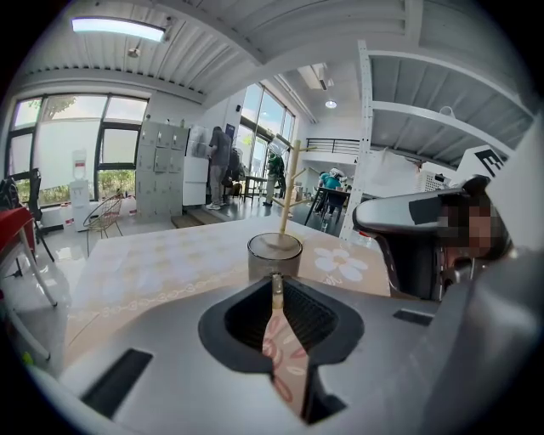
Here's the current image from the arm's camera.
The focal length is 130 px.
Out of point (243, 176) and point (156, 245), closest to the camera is point (156, 245).
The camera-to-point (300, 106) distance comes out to 5.00 meters.
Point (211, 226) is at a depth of 0.46 meters.
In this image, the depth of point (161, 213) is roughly 2.00 meters.
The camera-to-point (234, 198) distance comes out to 3.83 meters.
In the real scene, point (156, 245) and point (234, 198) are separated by 3.73 meters, point to point.
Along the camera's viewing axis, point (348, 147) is 5.28 meters out.
